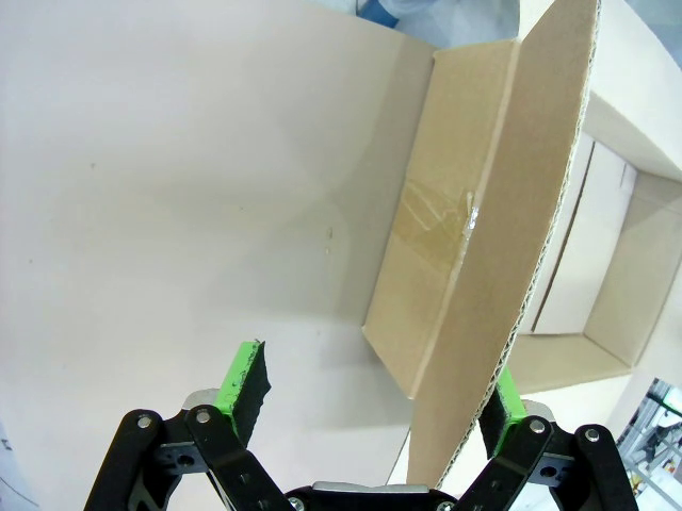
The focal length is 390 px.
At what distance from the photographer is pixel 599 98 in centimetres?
23.2

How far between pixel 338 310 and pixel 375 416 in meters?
0.145

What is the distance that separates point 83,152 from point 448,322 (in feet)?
0.906

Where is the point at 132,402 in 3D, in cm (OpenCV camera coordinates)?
(-19.5, 13.2, 30.7)

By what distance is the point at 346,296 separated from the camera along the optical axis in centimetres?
33.4

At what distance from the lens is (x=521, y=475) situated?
7.4 cm

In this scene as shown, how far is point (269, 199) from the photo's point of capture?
0.286m

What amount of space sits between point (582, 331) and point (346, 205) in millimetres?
392

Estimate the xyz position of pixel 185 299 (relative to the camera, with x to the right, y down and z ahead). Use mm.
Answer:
(-125, 31, 292)

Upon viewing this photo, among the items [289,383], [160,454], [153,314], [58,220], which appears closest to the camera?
[160,454]

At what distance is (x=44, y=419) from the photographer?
284mm

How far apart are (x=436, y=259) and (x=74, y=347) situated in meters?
0.306

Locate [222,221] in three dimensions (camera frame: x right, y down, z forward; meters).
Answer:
(-0.090, -0.029, 0.281)

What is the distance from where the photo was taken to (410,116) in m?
0.295

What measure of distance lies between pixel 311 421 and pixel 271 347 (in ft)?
0.336

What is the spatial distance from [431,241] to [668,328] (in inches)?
13.96

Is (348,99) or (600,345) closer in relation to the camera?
(348,99)

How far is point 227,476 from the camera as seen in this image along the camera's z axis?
0.072 m

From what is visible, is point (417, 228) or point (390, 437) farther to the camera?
point (390, 437)

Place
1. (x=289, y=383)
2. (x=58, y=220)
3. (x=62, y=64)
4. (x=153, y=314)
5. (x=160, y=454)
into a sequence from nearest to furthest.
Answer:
(x=160, y=454), (x=62, y=64), (x=58, y=220), (x=153, y=314), (x=289, y=383)

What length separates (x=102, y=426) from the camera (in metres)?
0.305

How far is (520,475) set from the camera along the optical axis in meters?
0.074
